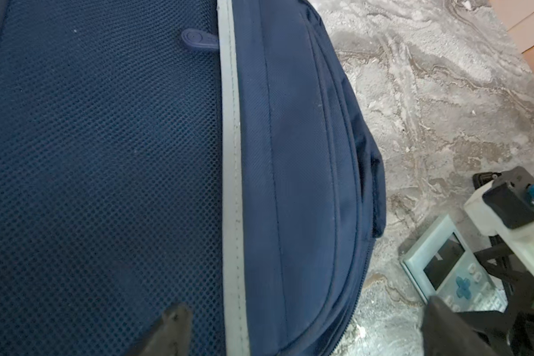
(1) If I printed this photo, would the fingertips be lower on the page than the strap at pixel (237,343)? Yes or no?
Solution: No.
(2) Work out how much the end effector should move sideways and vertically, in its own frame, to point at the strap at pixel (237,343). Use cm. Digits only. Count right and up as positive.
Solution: [-2.8, -4.1]
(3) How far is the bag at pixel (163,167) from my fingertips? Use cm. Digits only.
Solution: 8.9
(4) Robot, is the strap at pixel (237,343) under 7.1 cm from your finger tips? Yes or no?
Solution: Yes.
